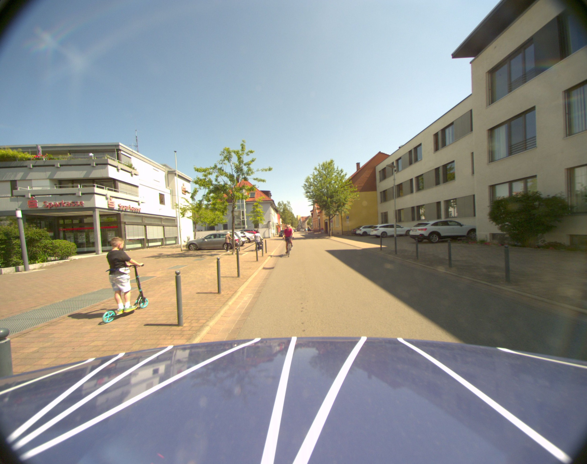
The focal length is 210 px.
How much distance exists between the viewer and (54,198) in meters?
14.7

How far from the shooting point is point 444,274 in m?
6.66

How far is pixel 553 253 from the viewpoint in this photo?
8.05 meters

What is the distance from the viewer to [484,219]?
40.9 ft

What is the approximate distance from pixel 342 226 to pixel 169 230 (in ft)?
81.2

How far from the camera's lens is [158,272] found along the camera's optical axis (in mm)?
8835

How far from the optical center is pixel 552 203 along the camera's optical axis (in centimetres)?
826

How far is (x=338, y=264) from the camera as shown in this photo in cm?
910

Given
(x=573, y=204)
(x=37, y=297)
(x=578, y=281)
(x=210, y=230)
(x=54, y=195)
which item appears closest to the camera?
(x=578, y=281)

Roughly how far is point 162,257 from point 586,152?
2142cm

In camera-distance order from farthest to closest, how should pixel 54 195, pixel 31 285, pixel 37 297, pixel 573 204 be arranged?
pixel 54 195 → pixel 573 204 → pixel 31 285 → pixel 37 297

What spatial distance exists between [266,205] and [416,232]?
3014 centimetres

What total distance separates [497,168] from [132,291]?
16967 mm

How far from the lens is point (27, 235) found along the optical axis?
10.6 meters

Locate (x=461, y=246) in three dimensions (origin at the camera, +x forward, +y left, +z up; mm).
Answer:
(12044, -9760, -728)

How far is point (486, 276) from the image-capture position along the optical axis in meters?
6.00

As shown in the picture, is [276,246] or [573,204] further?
[276,246]

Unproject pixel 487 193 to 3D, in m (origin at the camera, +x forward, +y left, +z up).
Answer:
(12.19, -11.38, 2.40)

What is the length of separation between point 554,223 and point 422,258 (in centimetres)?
522

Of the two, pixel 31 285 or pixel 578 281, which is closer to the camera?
pixel 578 281

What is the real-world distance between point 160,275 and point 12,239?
28.8ft

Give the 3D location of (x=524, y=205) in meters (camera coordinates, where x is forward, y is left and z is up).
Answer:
(8.79, -9.81, 1.24)

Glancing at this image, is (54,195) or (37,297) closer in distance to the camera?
(37,297)
